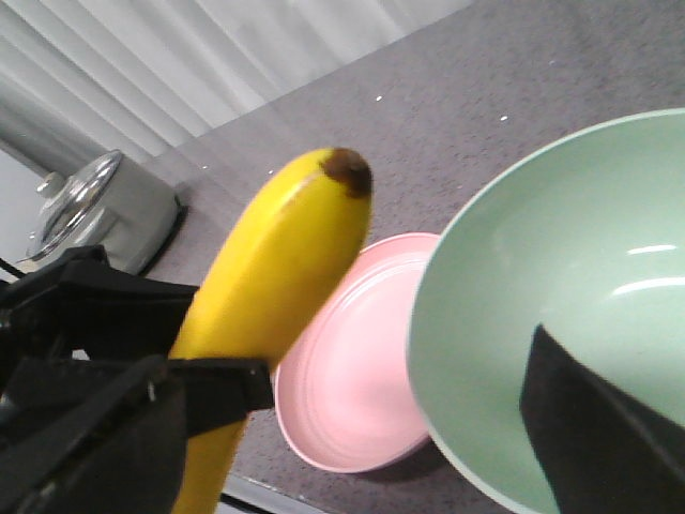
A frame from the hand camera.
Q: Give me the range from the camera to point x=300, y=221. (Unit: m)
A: approximately 0.15 m
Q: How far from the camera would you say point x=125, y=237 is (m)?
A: approximately 0.84 m
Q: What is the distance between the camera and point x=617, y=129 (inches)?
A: approximately 11 in
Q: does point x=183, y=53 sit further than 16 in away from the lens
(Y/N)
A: Y
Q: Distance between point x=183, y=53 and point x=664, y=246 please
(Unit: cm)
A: approximately 92 cm
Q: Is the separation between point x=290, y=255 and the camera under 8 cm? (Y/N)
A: N
